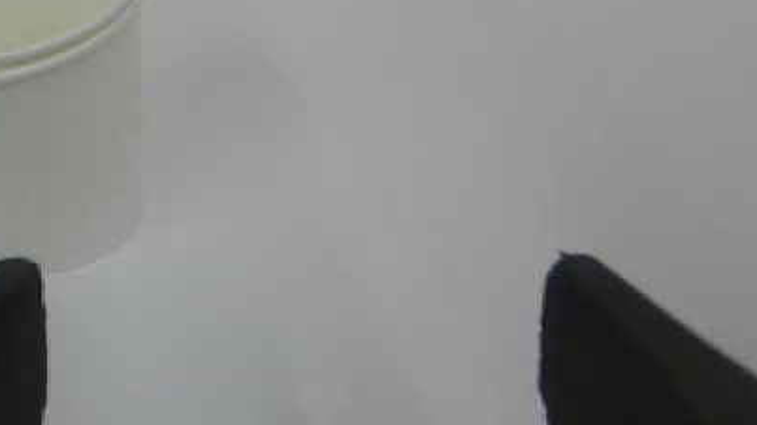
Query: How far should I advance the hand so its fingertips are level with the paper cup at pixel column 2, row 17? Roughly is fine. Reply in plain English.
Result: Along the tool axis, the paper cup at pixel column 2, row 17 sits beyond the tool tip by 6in.
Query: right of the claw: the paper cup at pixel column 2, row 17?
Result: no
